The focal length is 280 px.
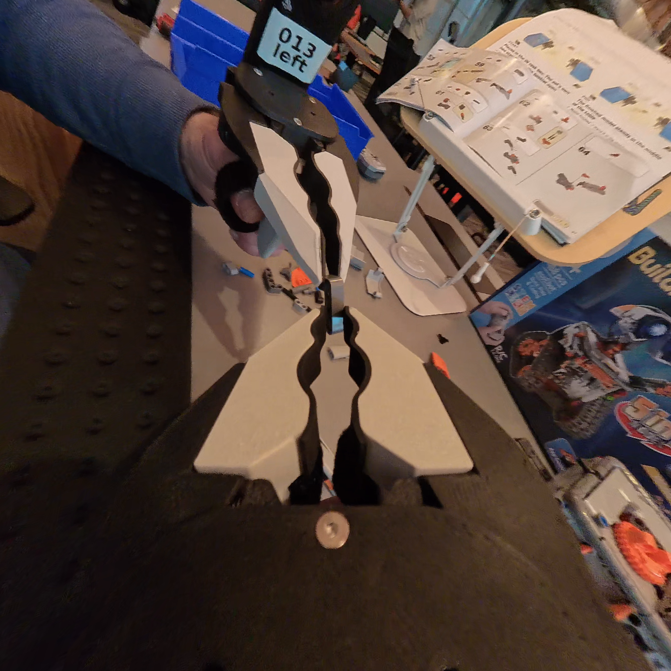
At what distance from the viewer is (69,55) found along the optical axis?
225 millimetres

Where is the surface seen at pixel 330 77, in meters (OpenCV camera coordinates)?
(-0.025, -1.190, 1.298)

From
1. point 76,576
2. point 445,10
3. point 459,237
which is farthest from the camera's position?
point 445,10

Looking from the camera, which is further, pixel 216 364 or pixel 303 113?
pixel 216 364

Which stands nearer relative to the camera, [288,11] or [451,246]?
[288,11]

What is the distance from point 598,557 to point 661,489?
207 mm

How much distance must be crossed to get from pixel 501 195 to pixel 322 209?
0.896ft

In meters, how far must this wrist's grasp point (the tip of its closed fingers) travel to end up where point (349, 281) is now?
0.242

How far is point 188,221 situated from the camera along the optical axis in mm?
290

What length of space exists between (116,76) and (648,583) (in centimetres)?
50.8

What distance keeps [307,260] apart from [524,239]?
309 mm

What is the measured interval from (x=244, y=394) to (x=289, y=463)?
0.024 meters

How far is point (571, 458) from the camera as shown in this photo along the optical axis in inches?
13.35

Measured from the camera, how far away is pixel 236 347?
9.88 inches

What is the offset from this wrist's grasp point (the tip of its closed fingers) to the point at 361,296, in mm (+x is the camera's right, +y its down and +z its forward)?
(34, -38, 228)

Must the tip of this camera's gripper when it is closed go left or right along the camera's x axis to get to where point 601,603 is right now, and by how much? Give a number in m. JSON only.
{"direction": "right", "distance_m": 0.042}

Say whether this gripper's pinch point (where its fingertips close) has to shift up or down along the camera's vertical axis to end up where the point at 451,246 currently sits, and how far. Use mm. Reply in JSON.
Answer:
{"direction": "up", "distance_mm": 193}

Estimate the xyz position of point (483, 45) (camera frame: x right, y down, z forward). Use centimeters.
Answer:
(20.9, -40.8, 39.7)

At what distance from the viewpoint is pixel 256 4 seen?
1326 millimetres

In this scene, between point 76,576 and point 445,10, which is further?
point 445,10

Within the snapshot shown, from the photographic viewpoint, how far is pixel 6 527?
0.125 m

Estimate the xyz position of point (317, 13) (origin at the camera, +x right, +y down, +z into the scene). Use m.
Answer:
(-0.010, -0.183, 0.160)

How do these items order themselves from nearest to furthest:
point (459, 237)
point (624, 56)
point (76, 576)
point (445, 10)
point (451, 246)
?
point (76, 576) → point (624, 56) → point (451, 246) → point (459, 237) → point (445, 10)

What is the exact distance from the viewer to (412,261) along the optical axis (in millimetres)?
489

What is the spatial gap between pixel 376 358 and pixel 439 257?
0.549 m

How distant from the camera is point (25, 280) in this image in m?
0.184

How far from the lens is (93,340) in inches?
7.19
